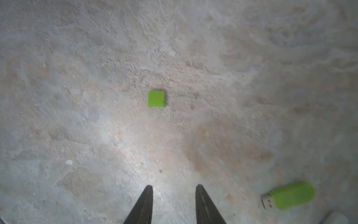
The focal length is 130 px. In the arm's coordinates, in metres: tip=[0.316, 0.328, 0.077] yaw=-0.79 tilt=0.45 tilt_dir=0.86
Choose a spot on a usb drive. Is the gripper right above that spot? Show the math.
Usb drive: pixel (290, 196)
Where the gripper would land: (176, 162)
Gap right in the picture ≈ 0.128 m
Gap up in the picture ≈ -0.030 m
Picture right, in the arm's axes = (cos(yaw), sin(yaw)) = (cos(-0.79), sin(-0.79)) = (0.704, -0.710)
Picture up, in the arm's axes = (-sin(yaw), cos(yaw)) = (0.710, 0.704)
Move = gap right · picture right + gap up · picture up = 0.128 · (0.704, -0.710) + (-0.030) · (0.710, 0.704) = (0.069, -0.112) m
Goal = tip + move = (0.316, 0.328) + (0.069, -0.112) = (0.385, 0.216) m
Length of the move = √(0.069² + (-0.112)²) = 0.132 m
Lined up (within 0.02 m)? 0.132 ≥ 0.02, so no
